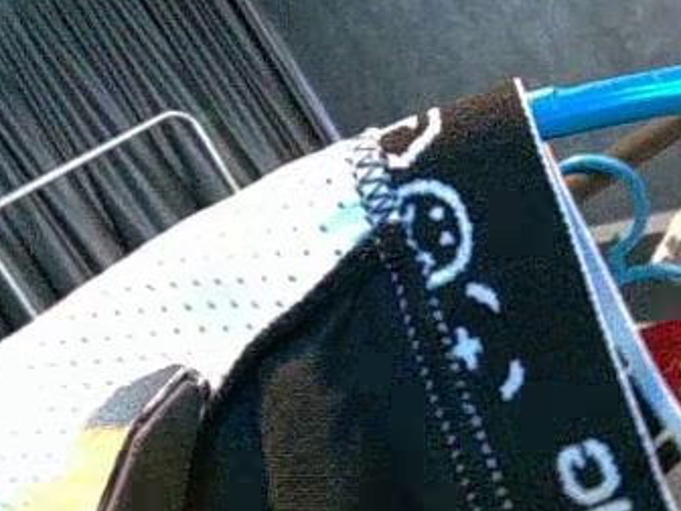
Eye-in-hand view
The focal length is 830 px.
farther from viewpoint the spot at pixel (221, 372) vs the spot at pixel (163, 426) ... spot at pixel (221, 372)
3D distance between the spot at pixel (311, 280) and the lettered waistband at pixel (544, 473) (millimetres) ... 41
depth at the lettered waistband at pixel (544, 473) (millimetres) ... 106
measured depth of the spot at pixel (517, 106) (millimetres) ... 106
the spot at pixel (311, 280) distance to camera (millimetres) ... 116
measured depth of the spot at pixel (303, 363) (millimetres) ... 109
